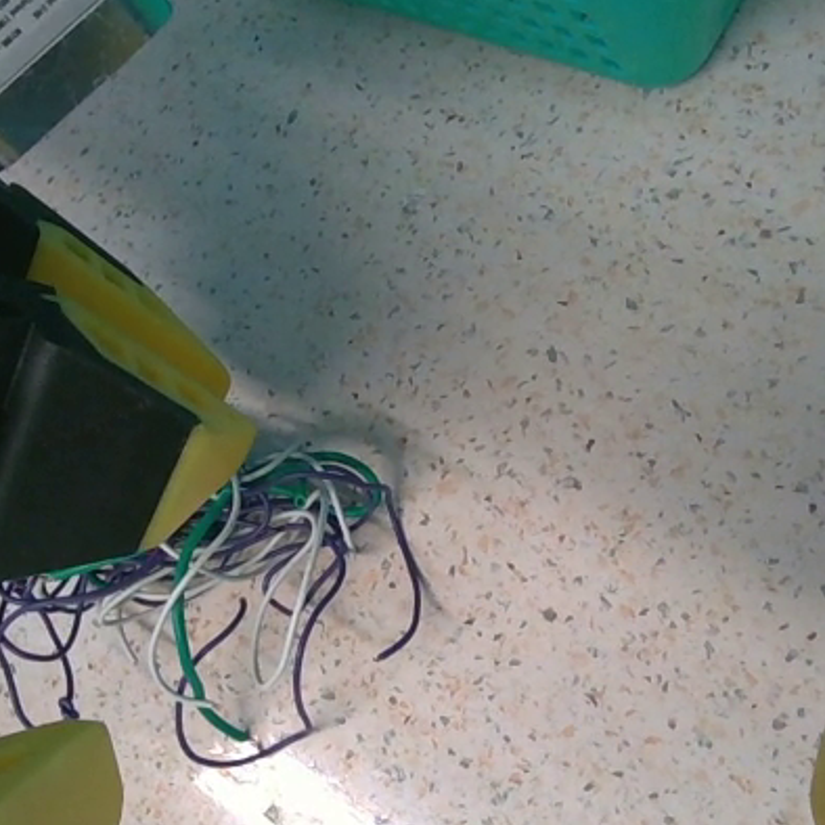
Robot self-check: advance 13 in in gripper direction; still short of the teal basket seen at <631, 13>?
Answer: No.
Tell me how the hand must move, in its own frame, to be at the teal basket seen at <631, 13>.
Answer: Go 0.041 m right, 0.081 m up and 0.155 m forward.
